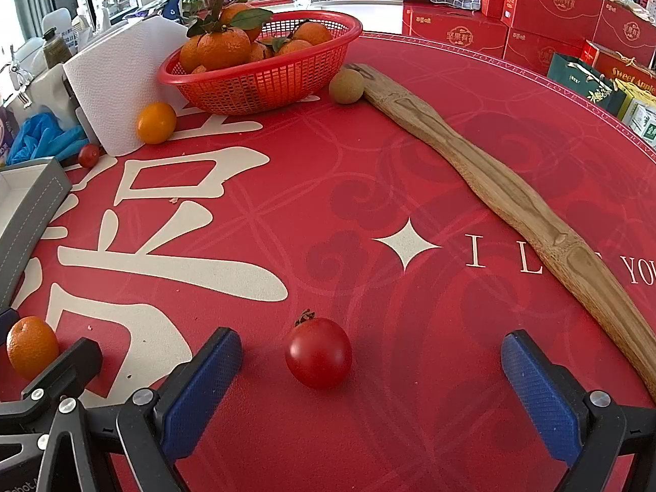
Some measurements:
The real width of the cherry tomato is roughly 0.023 m.
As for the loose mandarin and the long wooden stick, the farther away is the loose mandarin.
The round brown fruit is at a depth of 0.197 m.
